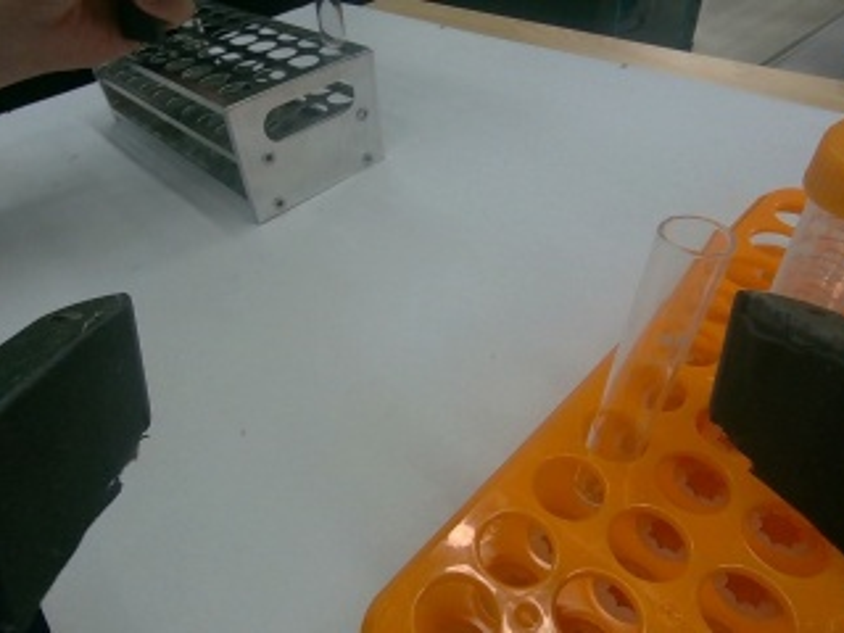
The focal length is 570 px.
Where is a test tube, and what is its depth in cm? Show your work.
Position in the image: (692, 246)
Opposite edges: (626, 328), (688, 349)
Size in pixels = √((688 − 626)² + (349 − 328)²) = 65 px
Physical size ≈ 1.4 cm
Distance = focal length × physical size / size in pixels = 570 × 1.4 / 65 = 12.3 cm
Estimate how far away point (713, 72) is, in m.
0.472
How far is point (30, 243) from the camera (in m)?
0.361
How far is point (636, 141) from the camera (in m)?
0.368
